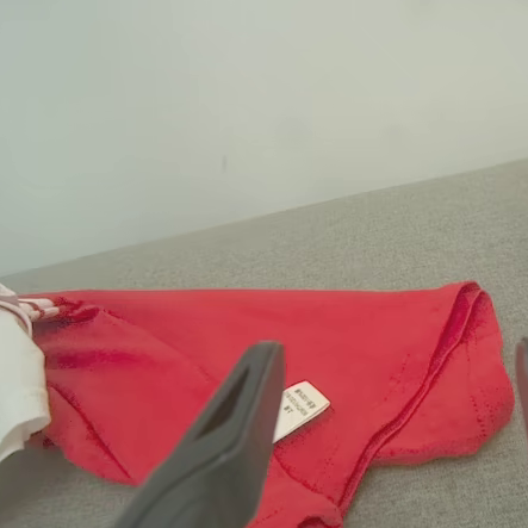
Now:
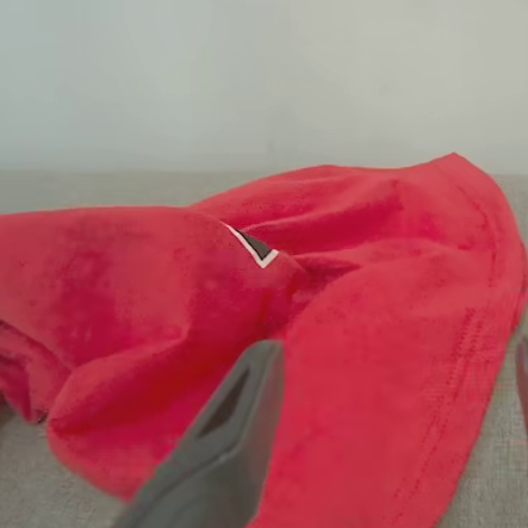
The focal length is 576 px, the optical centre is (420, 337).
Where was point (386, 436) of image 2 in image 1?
[226, 343]
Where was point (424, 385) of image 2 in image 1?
[250, 311]
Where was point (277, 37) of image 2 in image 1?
[125, 149]
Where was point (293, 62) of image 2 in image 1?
[143, 165]
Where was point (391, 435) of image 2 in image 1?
[229, 341]
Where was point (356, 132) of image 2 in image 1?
[208, 209]
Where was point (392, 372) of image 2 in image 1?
[227, 310]
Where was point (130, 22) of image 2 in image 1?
[2, 162]
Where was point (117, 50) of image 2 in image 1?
out of view
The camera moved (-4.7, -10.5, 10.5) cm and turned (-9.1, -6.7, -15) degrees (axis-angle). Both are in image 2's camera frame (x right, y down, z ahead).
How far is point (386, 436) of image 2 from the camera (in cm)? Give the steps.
In image 1: (226, 343)
Lens distortion: small
Corrected for the turn = (226, 343) rotated by (9.1, 6.7, 15) degrees = (312, 212)
Parallax in y = 212 - 436 = -224 px
Pixels from centre = 212 - 337 = -125 px
Depth = (focal length * move down - pixels from centre * move ahead) / parallax = (576 * (-10.5) - (-125) * 10.5) / (-224) = (-6048 - (-1312.5)) / (-224) = -4735.5 / (-224) = 21.1 cm
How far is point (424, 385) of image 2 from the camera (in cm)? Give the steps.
In image 1: (250, 311)
Lens distortion: small
Corrected for the turn = (250, 311) rotated by (9.1, 6.7, 15) degrees = (341, 186)
Parallax in y = 186 - 385 = -199 px
Pixels from centre = 186 - 337 = -151 px
Depth = (focal length * move down - pixels from centre * move ahead) / parallax = (576 * (-10.5) - (-151) * 10.5) / (-199) = (-6048 - (-1585.5)) / (-199) = -4462.5 / (-199) = 22.4 cm
